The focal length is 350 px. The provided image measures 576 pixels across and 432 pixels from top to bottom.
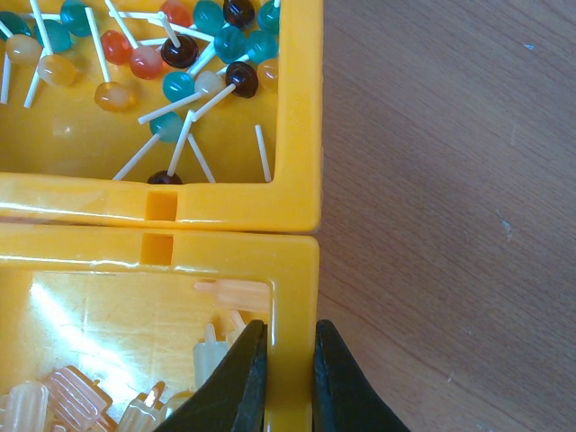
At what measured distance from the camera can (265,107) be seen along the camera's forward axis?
15.5cm

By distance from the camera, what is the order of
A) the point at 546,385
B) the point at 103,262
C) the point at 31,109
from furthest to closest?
the point at 31,109, the point at 546,385, the point at 103,262

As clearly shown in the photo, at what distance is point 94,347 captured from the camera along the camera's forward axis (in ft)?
0.481

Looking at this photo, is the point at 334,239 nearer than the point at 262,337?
No

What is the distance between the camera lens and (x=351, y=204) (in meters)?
0.154

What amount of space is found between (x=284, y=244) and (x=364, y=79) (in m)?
0.116

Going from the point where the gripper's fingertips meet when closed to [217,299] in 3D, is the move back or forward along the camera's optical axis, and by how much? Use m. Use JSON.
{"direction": "forward", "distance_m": 0.050}

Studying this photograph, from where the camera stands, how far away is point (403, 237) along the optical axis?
0.496ft

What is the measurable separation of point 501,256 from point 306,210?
11.4cm

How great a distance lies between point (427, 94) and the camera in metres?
0.159

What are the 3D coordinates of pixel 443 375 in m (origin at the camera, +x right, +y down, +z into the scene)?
(0.063, 0.066, 0.143)

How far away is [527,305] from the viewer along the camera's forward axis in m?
0.145

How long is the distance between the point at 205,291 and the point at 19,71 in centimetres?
13.6

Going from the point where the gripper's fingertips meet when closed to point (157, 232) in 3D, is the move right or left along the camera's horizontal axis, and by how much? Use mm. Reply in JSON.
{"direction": "left", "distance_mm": 29}

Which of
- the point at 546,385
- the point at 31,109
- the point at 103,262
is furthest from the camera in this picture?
the point at 31,109

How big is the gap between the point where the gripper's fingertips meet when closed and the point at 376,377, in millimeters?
69

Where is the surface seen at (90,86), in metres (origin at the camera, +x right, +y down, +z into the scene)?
(-0.092, -0.060, 0.163)

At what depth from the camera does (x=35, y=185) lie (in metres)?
0.080

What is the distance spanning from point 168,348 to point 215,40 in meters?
0.132

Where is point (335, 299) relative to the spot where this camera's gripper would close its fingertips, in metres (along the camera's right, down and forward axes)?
(0.019, 0.002, 0.054)

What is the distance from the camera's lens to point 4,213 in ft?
0.262

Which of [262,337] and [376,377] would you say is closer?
[262,337]

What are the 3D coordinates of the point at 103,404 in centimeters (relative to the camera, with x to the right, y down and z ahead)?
(-7.6, 7.8, 14.4)

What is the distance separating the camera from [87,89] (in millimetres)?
163

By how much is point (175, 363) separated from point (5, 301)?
80mm

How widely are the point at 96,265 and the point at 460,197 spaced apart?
0.140 metres
